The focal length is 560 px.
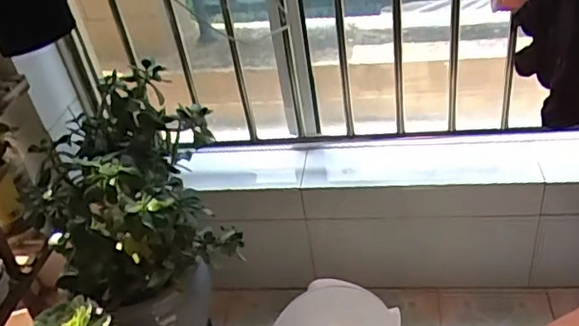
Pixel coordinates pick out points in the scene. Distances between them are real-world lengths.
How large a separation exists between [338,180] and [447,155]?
29.2cm

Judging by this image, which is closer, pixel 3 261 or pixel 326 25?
pixel 3 261

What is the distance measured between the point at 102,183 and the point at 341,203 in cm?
58.5

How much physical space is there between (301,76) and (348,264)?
0.526m

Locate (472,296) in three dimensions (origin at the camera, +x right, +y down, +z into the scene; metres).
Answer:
(0.496, 0.361, 1.473)

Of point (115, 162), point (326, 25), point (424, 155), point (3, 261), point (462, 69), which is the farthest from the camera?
point (326, 25)

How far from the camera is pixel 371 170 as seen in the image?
56.72 inches

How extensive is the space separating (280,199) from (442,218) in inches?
15.98

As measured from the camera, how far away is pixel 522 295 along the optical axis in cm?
144.9

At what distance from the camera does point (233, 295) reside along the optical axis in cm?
160.7

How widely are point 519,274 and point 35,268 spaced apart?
1.194 metres

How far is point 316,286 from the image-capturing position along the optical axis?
4.130ft

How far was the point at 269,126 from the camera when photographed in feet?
5.684

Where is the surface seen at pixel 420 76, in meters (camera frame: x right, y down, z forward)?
(0.480, -0.315, 2.006)

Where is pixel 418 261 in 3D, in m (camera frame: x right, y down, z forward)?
(0.347, 0.264, 1.472)

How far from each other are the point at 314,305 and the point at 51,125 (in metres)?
0.850

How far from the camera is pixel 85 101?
1.472 metres

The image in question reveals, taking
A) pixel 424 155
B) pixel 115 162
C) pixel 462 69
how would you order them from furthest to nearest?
pixel 462 69 > pixel 424 155 > pixel 115 162

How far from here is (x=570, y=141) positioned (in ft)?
4.236

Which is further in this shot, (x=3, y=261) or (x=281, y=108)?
(x=281, y=108)

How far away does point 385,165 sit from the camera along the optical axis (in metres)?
1.427

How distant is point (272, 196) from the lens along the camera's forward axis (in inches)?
55.08
